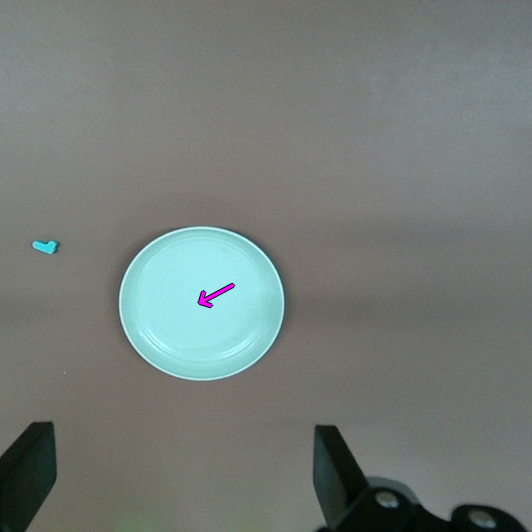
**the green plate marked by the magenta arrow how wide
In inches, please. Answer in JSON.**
{"value_in": 7.8}

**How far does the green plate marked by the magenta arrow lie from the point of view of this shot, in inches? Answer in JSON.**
{"value_in": 21.6}

